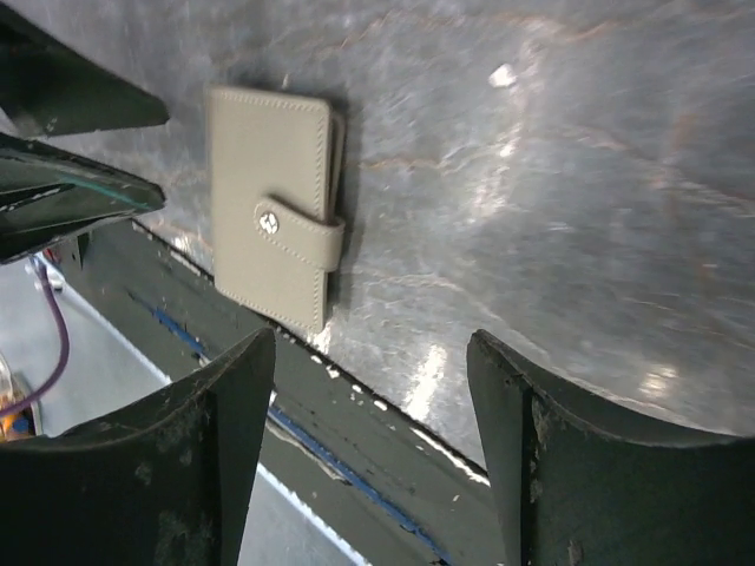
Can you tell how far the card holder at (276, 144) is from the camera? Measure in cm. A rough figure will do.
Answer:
approximately 19 centimeters
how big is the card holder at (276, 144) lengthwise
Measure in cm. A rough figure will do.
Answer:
approximately 11 centimeters
